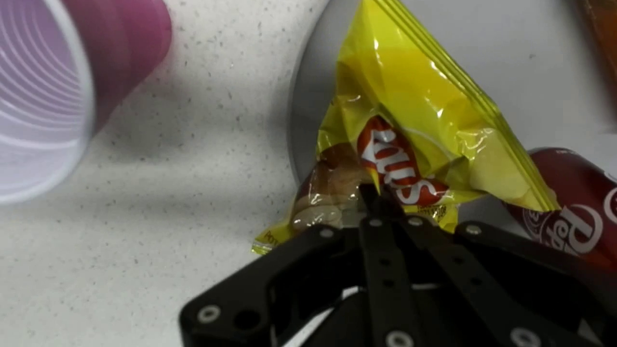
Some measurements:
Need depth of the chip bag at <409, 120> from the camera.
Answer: About 13.7 centimetres
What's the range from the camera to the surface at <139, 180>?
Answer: About 24.6 centimetres
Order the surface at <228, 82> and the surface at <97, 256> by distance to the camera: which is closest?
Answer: The surface at <228, 82>
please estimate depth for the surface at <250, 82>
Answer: About 21.5 centimetres
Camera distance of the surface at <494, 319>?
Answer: About 7.4 centimetres
